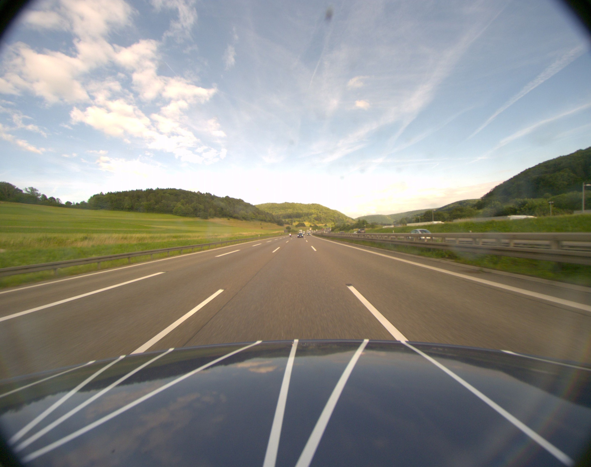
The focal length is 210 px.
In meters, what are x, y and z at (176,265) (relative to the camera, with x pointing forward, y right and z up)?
(12.42, -7.17, -1.74)

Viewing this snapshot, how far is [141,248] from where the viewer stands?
73.3ft

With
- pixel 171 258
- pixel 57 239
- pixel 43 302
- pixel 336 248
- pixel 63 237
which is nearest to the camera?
pixel 43 302

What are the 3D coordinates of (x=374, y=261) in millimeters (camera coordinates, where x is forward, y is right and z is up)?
(11154, 4196, -1357)

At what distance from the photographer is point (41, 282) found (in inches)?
343

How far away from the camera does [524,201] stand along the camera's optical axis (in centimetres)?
6746

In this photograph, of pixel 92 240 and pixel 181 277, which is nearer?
pixel 181 277

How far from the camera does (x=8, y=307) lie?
5570 mm

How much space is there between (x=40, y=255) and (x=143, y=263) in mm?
7153

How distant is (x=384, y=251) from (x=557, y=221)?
24179mm

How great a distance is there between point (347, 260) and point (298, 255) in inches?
151

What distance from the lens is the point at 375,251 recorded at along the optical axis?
51.3ft

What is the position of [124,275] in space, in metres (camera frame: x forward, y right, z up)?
(9.78, -8.12, -1.86)

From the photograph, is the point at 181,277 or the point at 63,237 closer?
the point at 181,277

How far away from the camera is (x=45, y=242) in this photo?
84.3 feet

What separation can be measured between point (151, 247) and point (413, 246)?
2643 centimetres

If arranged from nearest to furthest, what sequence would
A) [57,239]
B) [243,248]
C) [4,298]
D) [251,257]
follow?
[4,298]
[251,257]
[243,248]
[57,239]

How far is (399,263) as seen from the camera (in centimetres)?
1025

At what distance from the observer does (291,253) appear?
1640 cm

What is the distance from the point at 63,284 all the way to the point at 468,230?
45.5 meters

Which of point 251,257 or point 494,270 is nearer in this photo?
point 494,270

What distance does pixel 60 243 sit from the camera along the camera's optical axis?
86.7 ft

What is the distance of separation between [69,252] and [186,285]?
52.8 ft
